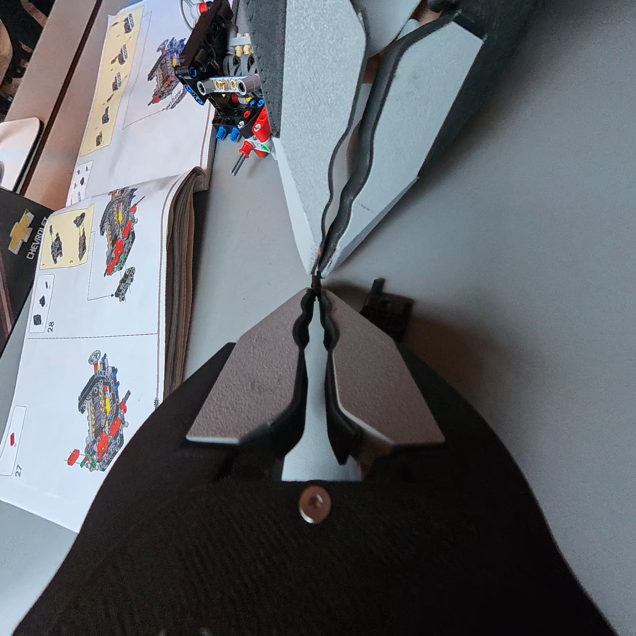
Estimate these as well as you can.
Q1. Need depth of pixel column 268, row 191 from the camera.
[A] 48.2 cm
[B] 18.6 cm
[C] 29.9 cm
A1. [B]

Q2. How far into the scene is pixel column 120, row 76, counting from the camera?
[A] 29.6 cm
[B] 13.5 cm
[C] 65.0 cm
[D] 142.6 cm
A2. [A]

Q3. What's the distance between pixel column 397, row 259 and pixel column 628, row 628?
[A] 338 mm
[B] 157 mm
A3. [B]

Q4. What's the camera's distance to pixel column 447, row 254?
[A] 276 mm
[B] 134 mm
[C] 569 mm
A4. [B]

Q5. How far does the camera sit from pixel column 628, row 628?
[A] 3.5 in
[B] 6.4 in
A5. [A]

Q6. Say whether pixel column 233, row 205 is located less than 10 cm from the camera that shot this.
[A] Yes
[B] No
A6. [B]

